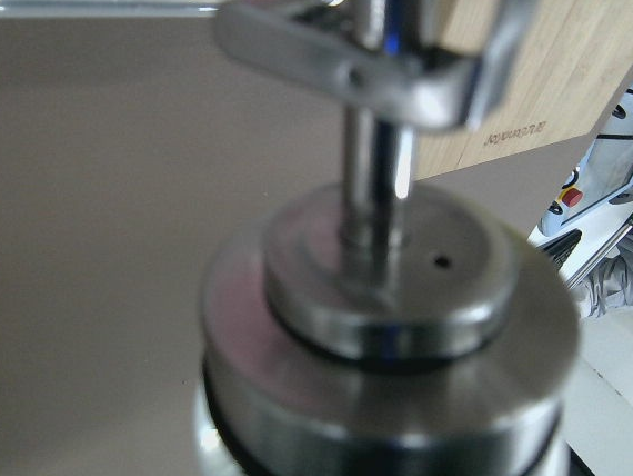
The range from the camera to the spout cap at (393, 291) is 120 mm.
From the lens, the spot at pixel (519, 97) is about 372 mm away.
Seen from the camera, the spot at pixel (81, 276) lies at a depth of 285 mm.
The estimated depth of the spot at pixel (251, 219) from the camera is 330 mm.
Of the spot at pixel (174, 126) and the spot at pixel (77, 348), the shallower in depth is the spot at pixel (174, 126).
